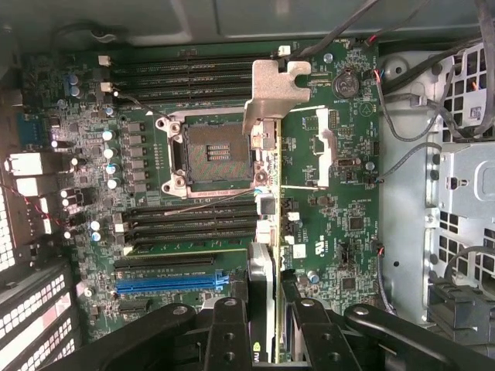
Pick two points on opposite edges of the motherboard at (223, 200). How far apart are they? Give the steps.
Real span ≈ 29.1 cm
Opposite edges: (44, 205), (377, 197)
Span in the image = sqrt((377 - 44)^2 + (205 - 197)^2) = 333 px
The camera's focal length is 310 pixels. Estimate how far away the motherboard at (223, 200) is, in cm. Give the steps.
Distance = focal length * real span / span in the image = 310 * 29.1 / 333 = 27.1 cm
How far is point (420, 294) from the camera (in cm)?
30.9
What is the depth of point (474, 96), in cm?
23.9
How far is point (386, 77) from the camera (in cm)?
27.7
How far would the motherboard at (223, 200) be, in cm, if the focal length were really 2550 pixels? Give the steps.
Distance = focal length * real span / span in the image = 2550 * 29.1 / 333 = 222.8 cm
